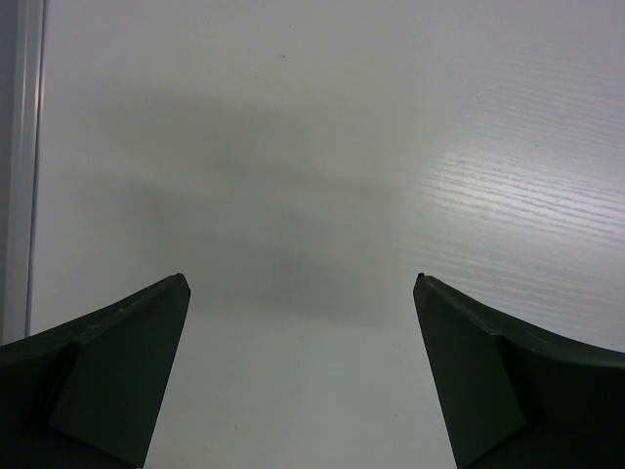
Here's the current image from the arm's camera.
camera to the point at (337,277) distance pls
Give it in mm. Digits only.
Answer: 249
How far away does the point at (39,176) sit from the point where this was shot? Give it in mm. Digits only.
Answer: 269
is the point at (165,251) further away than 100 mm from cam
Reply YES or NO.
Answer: YES
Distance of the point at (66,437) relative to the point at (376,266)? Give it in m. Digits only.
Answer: 0.190
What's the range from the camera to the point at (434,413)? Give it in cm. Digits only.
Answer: 25.4
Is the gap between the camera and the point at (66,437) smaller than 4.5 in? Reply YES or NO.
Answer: YES
